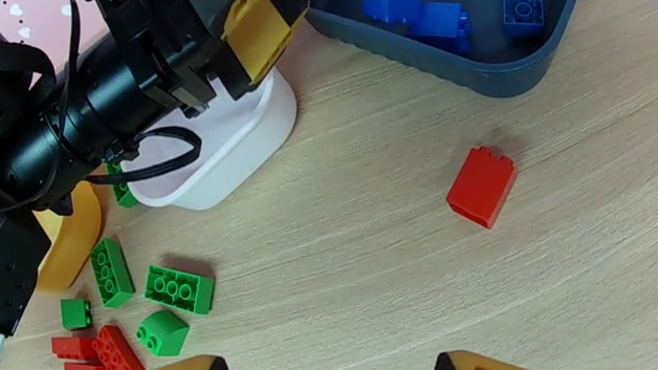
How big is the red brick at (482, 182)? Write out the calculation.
Physical span ~ 4.5 cm
Edges: (465, 218), (497, 154)
Apparent span = sqrt((497 - 465)**2 + (218 - 154)**2) = 72 px
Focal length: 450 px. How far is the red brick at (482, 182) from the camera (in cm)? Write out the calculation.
Depth = focal length * physical span / apparent span = 450 * 4.5 / 72 = 28.1 cm
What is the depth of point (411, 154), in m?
0.321
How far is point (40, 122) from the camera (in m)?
0.182
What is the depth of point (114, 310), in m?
0.395
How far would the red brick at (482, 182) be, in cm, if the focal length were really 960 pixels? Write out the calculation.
Depth = focal length * physical span / apparent span = 960 * 4.5 / 72 = 60.0 cm
